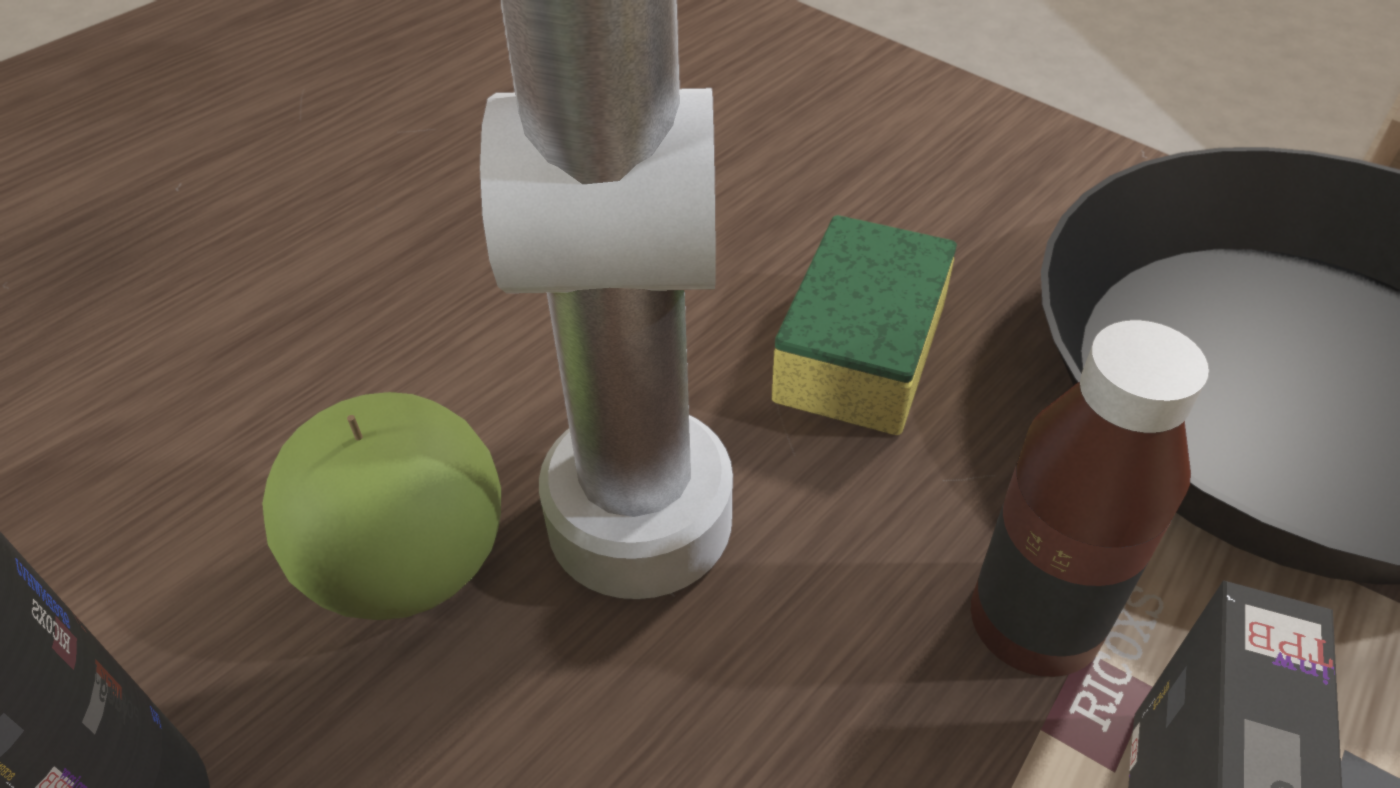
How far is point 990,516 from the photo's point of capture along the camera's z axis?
412 millimetres

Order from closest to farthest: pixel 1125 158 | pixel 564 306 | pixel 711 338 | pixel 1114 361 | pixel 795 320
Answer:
pixel 1114 361, pixel 564 306, pixel 795 320, pixel 711 338, pixel 1125 158

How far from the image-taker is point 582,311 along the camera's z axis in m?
0.300

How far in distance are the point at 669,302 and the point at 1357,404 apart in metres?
0.321

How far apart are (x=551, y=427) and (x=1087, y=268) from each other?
255 millimetres

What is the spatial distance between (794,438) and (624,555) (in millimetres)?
108

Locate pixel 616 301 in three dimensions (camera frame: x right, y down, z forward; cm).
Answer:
(-2.4, -2.6, 29.5)

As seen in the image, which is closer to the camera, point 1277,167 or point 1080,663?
point 1080,663

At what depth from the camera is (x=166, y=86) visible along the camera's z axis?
63.6 cm

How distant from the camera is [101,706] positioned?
279mm

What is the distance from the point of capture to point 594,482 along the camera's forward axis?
36.5 centimetres

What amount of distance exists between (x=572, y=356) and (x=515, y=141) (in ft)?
0.246

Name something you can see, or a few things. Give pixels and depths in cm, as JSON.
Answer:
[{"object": "bottle", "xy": [1089, 501], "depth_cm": 29.6}]

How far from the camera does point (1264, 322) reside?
1.565 ft

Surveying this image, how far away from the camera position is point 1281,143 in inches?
86.23

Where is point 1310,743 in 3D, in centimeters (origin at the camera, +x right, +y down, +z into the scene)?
(15.2, 8.7, 25.9)

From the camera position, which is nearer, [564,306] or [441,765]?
[564,306]

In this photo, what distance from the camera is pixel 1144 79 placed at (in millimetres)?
2365
